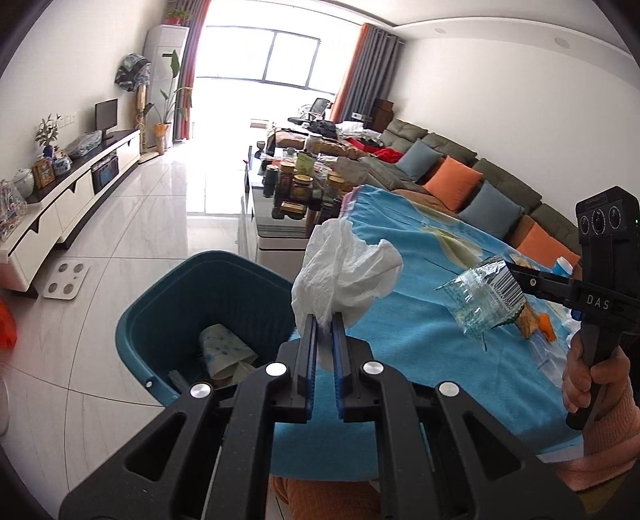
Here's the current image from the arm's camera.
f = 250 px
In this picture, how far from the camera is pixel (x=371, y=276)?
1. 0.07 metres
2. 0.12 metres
2
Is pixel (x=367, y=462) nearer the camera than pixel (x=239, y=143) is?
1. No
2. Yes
2
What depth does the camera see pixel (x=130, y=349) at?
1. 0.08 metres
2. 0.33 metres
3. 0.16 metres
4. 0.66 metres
3
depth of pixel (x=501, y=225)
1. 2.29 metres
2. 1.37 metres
2
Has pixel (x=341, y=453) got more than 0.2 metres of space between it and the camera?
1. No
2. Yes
1
